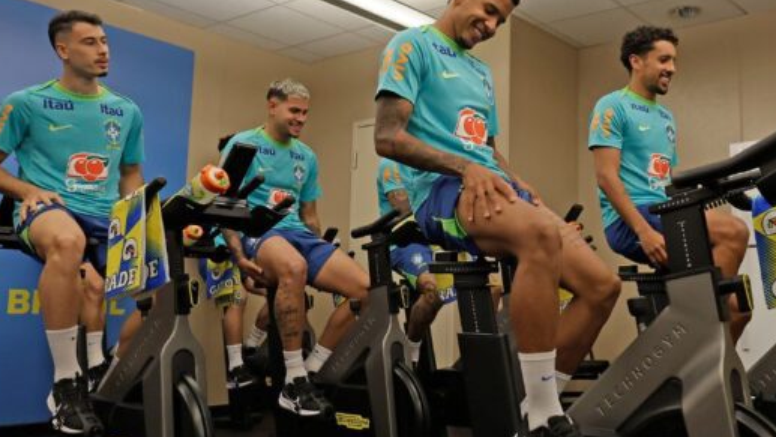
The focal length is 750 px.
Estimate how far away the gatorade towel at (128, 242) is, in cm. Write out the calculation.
Edge pixels: (126, 196), (124, 297)
Actual size ≈ 26.9 cm
Size in pixels = √((126 − 124)² + (297 − 196)²) = 101 px
Depth = focal length × actual size / size in pixels = 750 × 26.9 / 101 = 199.8 cm
